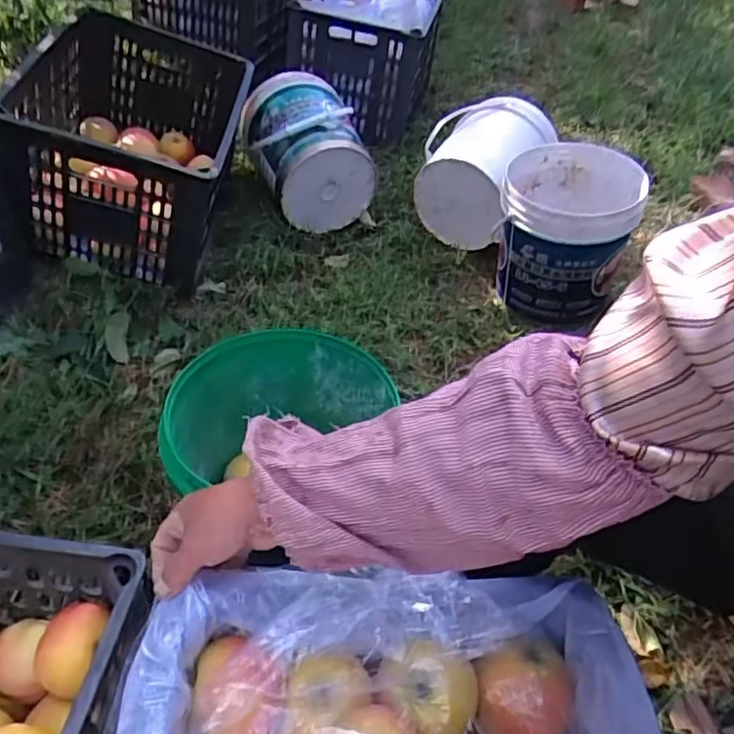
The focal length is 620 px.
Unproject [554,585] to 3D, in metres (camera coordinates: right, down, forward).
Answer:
(0.157, 0.182, 0.520)

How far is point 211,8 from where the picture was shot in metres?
1.51

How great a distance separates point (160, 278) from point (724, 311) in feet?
3.23

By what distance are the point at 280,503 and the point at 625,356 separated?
0.766ft

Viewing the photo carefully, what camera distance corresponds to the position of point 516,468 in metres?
0.35

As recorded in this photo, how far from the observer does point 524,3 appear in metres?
2.24

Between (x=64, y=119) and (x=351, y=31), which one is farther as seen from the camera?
(x=351, y=31)

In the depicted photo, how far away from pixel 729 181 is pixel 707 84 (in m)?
0.51

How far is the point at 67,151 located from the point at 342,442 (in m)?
0.78

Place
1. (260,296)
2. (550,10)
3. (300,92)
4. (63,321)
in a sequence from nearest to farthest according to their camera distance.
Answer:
(63,321), (260,296), (300,92), (550,10)

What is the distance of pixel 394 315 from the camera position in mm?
1121

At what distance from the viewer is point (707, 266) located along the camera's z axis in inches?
11.10

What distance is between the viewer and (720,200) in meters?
1.35

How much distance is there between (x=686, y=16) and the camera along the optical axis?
7.045 feet

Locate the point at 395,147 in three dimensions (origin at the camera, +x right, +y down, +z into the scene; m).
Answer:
(0.070, -0.532, 1.517)

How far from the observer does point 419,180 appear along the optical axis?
4.052ft

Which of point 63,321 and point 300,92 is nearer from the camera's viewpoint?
point 63,321

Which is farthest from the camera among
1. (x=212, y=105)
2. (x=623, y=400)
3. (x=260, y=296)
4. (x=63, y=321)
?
(x=212, y=105)

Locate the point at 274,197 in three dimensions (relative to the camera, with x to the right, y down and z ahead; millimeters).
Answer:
(-180, -330, 1217)

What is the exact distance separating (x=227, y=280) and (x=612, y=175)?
695mm

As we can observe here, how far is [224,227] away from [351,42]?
50.8 centimetres

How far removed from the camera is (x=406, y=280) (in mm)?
1190

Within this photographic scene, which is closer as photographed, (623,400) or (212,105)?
(623,400)
